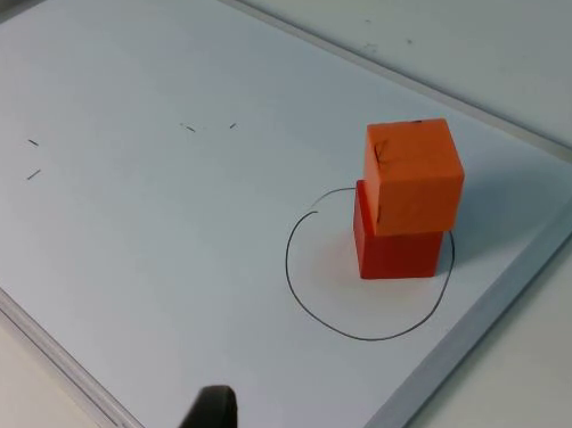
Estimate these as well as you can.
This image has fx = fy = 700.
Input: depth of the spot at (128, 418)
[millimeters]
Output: Roughly 426 millimeters from the viewpoint.
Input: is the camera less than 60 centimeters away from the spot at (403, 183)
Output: Yes
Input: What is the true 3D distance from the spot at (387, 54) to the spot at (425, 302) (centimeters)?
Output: I get 29.9 centimeters.
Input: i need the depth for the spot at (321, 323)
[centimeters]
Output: Somewhere near 46.6 centimeters.
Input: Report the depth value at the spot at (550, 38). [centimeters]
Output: About 68.8 centimeters from the camera.
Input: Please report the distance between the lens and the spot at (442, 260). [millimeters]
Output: The depth is 499 millimeters.
